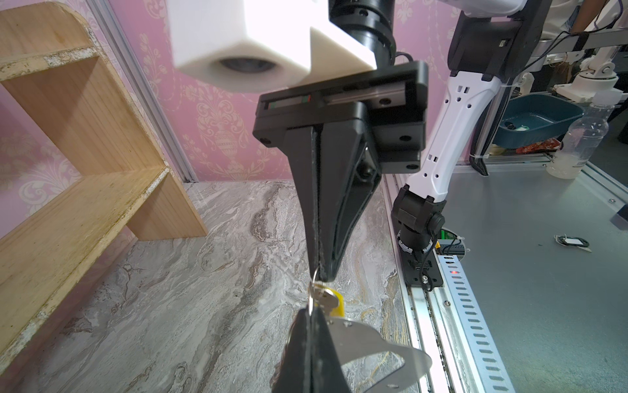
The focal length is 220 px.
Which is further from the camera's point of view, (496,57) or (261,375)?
(261,375)

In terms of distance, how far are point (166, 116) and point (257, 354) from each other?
2.398ft

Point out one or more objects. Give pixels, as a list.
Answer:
- keyring (360, 335)
- keys (334, 305)

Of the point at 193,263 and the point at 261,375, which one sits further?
the point at 193,263

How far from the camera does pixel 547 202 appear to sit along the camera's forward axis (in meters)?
0.551

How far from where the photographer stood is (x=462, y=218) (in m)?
0.550

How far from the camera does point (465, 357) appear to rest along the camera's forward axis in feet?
1.148

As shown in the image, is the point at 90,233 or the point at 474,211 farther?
the point at 474,211

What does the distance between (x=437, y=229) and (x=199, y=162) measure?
81.5 centimetres

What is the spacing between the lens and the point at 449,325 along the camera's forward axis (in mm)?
386

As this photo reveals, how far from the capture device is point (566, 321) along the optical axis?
0.368 metres

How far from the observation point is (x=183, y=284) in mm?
511

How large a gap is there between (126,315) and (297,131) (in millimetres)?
589

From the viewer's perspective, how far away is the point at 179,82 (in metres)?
0.671

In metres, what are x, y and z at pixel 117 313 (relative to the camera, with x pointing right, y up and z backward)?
(-0.418, -0.245, -0.475)

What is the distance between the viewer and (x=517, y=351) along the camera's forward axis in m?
0.348

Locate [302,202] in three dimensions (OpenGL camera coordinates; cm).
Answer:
(-0.5, -0.5, -12.3)

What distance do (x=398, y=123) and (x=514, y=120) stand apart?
3.050 ft
